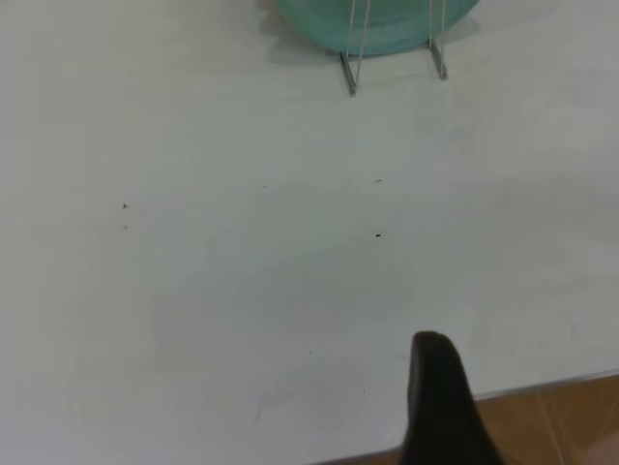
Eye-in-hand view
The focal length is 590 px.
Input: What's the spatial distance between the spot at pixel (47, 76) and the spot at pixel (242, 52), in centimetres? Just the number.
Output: 18.6
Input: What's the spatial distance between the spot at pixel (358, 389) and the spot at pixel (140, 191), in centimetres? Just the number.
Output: 24.7
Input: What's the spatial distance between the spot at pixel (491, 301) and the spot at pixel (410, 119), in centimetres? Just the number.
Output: 17.8
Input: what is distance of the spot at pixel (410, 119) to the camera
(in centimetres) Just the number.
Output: 52.3
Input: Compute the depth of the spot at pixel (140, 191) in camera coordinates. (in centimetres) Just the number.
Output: 50.6
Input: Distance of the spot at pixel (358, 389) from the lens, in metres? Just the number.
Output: 0.421
